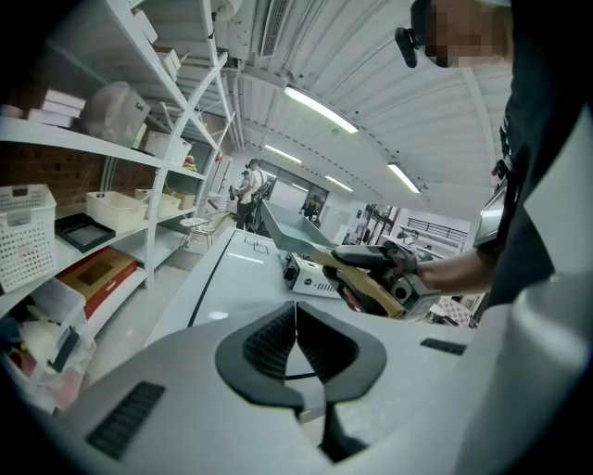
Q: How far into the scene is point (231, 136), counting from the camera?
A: 3.32 m
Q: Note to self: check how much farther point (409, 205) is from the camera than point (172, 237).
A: 2.22 m
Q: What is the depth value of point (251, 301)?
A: 0.28 m
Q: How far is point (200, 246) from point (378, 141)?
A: 3.67 m
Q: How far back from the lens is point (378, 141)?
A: 2.14 m
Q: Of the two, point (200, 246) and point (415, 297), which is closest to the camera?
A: point (415, 297)
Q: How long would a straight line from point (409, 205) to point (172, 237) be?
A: 5.71 m
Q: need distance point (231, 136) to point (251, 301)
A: 4.67 m
